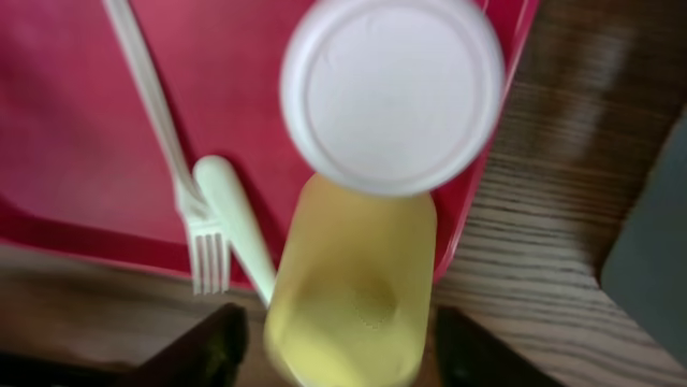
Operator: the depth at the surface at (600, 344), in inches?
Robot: around 9 inches
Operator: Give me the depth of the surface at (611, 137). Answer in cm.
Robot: around 17 centimeters
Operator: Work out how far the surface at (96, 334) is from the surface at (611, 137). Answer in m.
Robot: around 0.37 meters
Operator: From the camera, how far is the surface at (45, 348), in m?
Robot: around 0.28 meters
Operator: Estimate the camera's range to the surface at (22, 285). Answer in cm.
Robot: around 25 centimeters
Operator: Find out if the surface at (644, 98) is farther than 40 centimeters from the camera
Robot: nope
